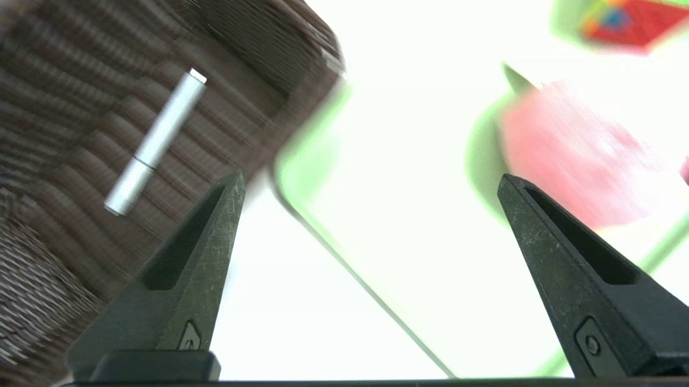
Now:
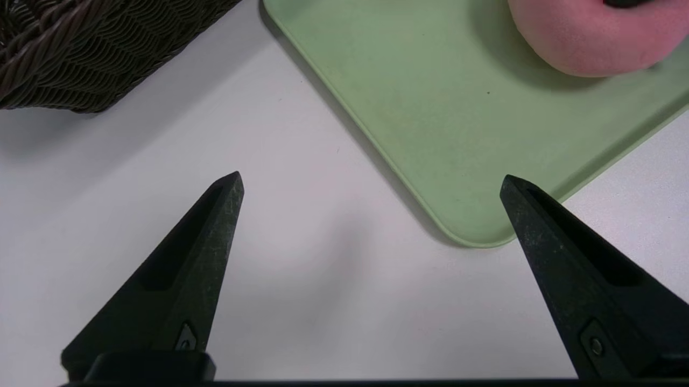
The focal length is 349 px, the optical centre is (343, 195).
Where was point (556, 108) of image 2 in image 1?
hidden
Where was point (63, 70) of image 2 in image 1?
hidden
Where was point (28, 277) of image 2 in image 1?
out of view
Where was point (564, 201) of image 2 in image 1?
hidden
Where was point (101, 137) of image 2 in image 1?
hidden
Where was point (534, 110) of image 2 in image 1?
hidden
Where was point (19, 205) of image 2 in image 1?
out of view
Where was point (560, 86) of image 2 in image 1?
hidden
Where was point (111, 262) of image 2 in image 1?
out of view
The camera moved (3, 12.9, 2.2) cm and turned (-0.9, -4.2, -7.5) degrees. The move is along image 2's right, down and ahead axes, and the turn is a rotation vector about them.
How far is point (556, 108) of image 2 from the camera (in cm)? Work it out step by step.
Same point in image 1: hidden, so can't triangulate
Depth ~ 23.6 cm
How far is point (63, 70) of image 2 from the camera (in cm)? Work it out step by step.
Same point in image 1: hidden, so can't triangulate
Depth ~ 20.9 cm
